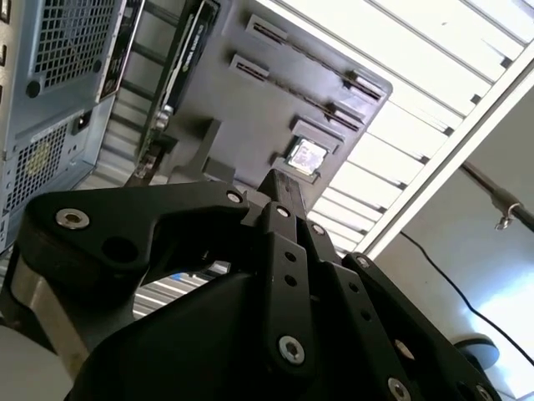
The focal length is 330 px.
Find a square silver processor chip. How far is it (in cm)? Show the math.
Location: (306, 158)
Edge pixels: (293, 149), (320, 165)
Size in the image = √((320 - 293)² + (165 - 149)²) = 31 px
Actual size ≈ 3.6 cm
Depth = focal length · actual size / size in the image = 330 · 3.6 / 31 = 38.3 cm
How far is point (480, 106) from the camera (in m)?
0.349
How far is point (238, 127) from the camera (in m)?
0.356
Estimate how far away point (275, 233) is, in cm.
9.8
